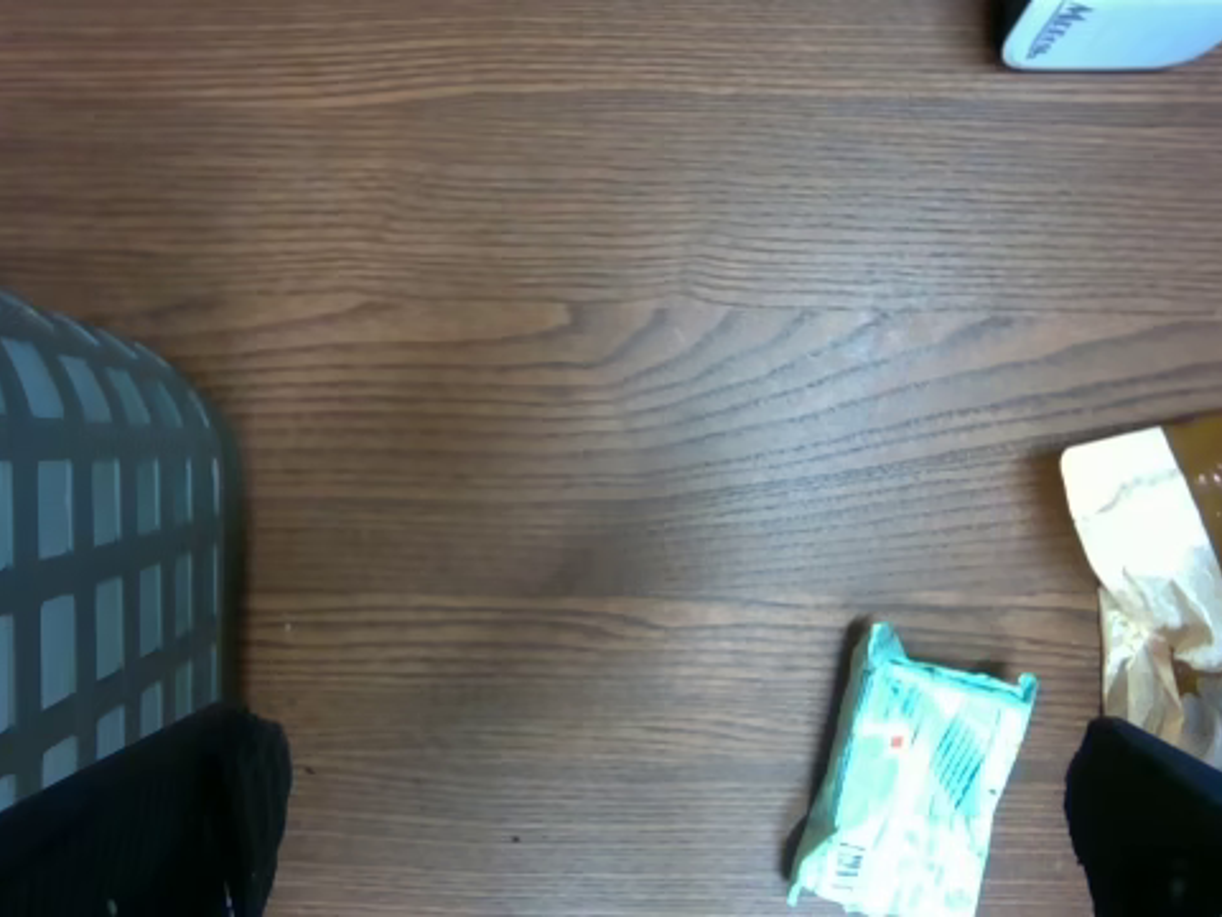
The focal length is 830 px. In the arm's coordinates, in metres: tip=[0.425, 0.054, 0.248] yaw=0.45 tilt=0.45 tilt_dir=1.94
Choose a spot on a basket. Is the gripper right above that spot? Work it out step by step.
Basket: pixel (3, 612)
Spot straight below the gripper: (640, 537)
Error right in the picture ≈ -0.142 m
Error up in the picture ≈ -0.002 m
Picture right, in the arm's axes = (cos(yaw), sin(yaw)) = (cos(0.45), sin(0.45)) = (0.900, 0.435)
Picture up, in the arm's axes = (-sin(yaw), cos(yaw)) = (-0.435, 0.900)
Move = error right × picture right + error up × picture up = -0.142 × (0.900, 0.435) + (-0.002) × (-0.435, 0.900) = (-0.127, -0.064) m
Goal = tip + move = (0.425, 0.054) + (-0.127, -0.064) = (0.298, -0.010) m
Length of the move = √((-0.127)² + (-0.064)²) = 0.142 m
Lined up (within 0.02 m)? 0.142 ≥ 0.02, so no
